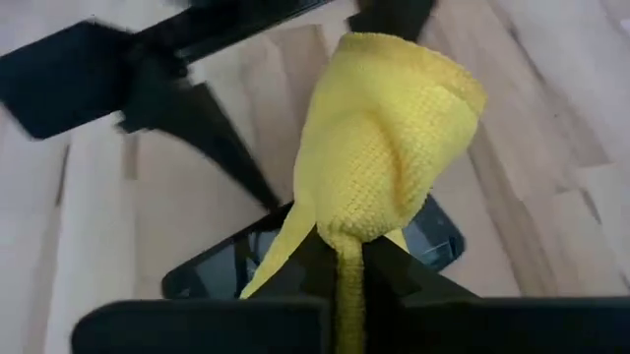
Estimate how far from the lens point (x=570, y=253) is. A rough figure will do. Approx. 17 centimetres
does point (x=492, y=116) sit closer to the lens than point (x=476, y=269) does
(yes/no) No
What's the camera's distance to point (x=130, y=294)? A rough figure will do. Approx. 16 centimetres
